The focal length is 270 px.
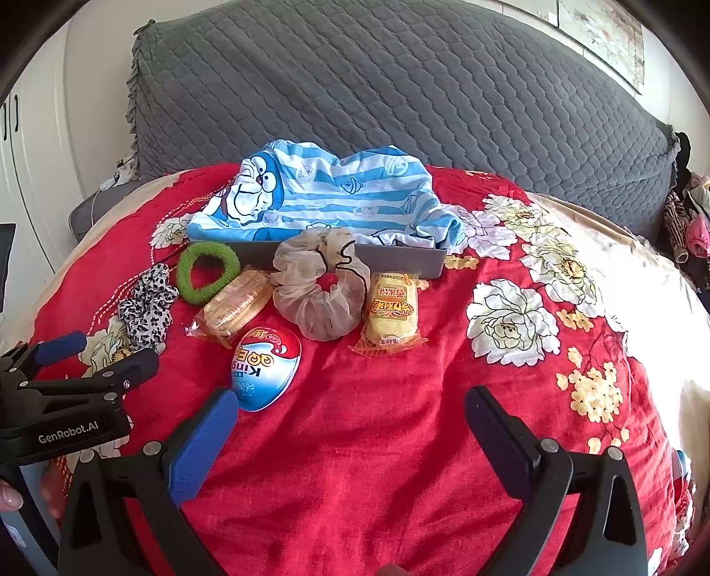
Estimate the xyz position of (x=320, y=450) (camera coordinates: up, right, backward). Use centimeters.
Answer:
(-8.6, -2.0, -15.1)

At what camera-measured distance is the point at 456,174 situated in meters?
0.491

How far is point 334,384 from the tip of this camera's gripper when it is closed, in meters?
0.072

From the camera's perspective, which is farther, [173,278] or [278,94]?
[278,94]

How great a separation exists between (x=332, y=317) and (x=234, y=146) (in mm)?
660

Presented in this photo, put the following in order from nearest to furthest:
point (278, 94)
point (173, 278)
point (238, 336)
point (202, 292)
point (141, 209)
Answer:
point (238, 336) < point (202, 292) < point (173, 278) < point (141, 209) < point (278, 94)

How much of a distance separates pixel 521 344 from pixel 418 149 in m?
0.585

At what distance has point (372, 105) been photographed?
0.531 metres

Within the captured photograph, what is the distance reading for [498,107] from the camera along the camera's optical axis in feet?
1.615

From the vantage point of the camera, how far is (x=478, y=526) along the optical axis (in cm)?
11.8

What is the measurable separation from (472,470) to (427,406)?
0.059m

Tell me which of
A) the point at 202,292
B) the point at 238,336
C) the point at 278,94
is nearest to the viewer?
the point at 238,336

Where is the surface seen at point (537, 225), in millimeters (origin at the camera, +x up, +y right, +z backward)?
(139, 302, -357)

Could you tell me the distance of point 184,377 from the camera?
19.7cm

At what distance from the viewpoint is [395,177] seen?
0.390 m

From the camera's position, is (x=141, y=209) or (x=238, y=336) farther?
(x=141, y=209)

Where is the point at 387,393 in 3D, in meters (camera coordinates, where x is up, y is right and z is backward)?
(-0.060, 0.025, -0.190)

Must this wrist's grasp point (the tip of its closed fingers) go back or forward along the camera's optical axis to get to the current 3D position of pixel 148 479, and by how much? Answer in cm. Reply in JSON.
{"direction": "back", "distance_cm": 8.1}

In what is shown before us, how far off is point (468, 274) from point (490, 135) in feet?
1.840

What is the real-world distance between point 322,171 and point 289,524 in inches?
17.94

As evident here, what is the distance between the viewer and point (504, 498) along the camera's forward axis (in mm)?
127

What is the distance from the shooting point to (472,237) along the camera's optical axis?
0.335 metres

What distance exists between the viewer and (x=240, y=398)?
0.172 m

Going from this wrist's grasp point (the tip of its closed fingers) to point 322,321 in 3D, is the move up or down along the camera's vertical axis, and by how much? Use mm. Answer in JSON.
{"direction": "up", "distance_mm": 27}

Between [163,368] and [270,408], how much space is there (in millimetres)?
113

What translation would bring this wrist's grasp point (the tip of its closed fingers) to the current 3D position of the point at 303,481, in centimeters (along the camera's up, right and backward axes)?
(-6.4, -3.0, -0.5)
